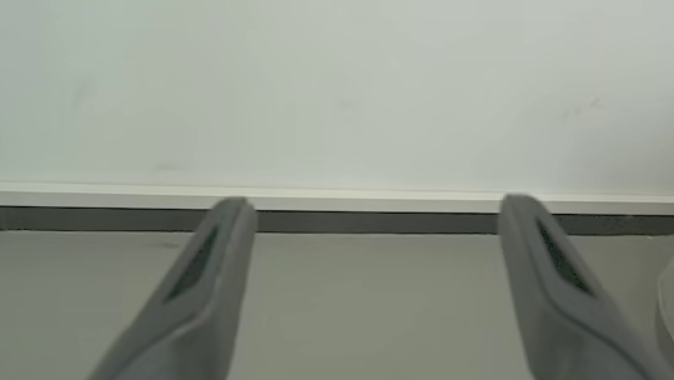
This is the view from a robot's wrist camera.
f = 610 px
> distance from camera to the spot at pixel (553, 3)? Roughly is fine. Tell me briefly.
Depth: 638 millimetres.
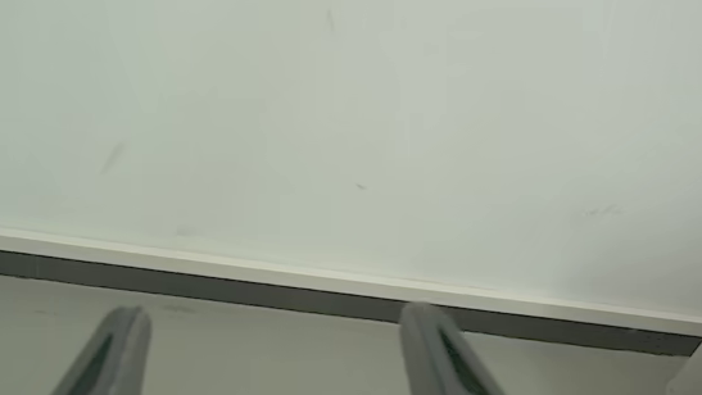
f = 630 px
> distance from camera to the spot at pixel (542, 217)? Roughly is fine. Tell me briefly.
Depth: 805 millimetres.
